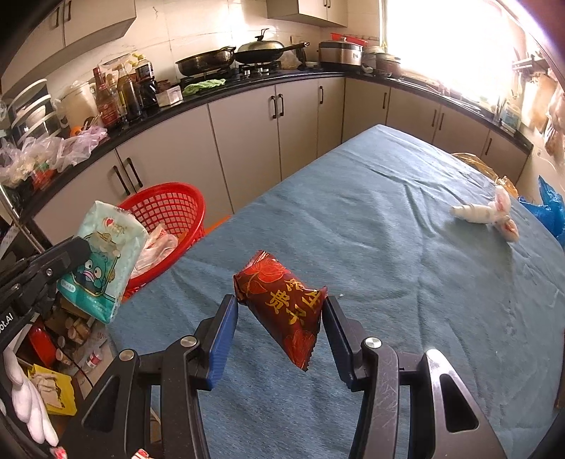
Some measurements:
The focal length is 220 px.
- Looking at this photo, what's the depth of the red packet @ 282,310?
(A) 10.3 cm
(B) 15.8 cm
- A
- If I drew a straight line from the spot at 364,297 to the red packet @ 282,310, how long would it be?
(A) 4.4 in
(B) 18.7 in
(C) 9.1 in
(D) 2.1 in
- A
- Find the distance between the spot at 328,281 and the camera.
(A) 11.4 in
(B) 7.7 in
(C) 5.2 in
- B
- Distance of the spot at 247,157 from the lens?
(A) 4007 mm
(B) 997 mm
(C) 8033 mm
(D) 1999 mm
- B
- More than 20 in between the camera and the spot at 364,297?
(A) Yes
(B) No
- B
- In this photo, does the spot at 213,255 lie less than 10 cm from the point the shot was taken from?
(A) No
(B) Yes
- A
